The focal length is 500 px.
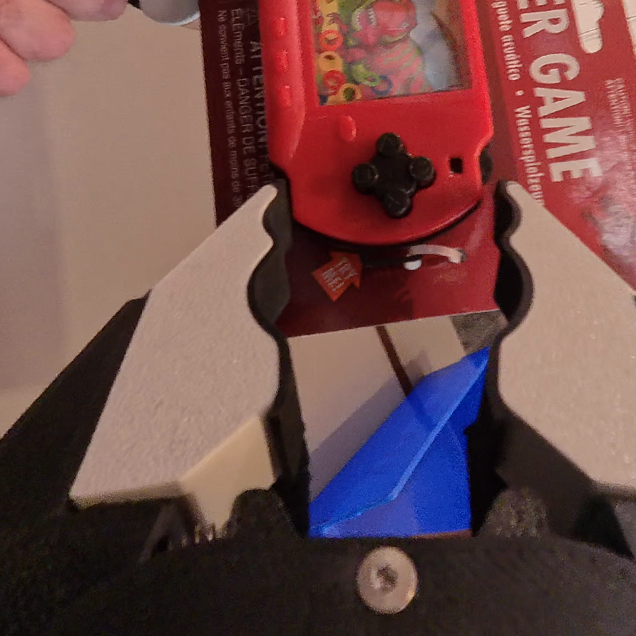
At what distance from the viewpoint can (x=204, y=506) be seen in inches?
2.85

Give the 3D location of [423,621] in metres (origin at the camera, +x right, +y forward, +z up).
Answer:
(0.011, 0.051, -0.027)

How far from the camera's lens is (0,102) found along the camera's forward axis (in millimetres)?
319

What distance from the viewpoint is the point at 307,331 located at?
0.481 feet

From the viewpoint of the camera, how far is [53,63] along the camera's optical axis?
0.351 metres

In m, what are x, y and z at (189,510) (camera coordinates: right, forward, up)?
(-0.015, 0.071, -0.022)

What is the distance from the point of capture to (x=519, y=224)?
0.103 metres

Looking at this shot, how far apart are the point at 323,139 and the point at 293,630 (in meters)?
0.110

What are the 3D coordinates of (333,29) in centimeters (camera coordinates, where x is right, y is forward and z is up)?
(0.5, 13.2, 8.3)

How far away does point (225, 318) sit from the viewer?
90mm

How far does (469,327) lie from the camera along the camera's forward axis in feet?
3.014

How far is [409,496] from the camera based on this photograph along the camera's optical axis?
19.80 inches

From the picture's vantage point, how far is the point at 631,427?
6.6 centimetres
